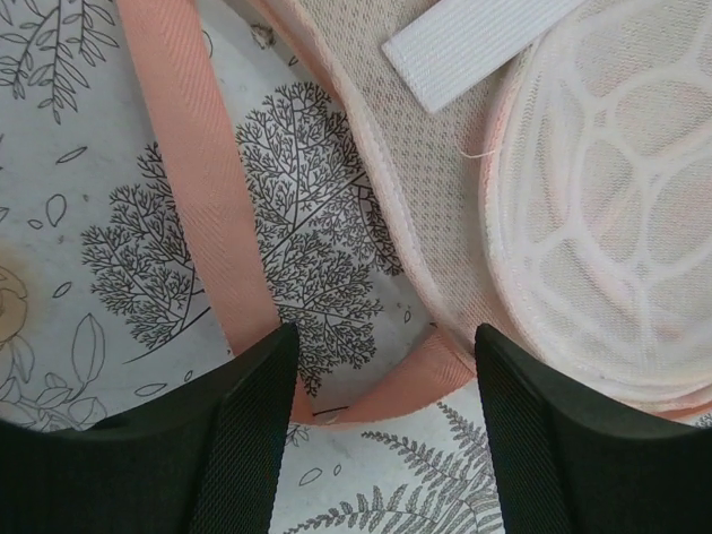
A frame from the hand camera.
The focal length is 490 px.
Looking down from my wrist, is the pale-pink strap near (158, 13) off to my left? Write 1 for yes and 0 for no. 1
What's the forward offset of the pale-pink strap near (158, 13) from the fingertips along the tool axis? 4.5 centimeters
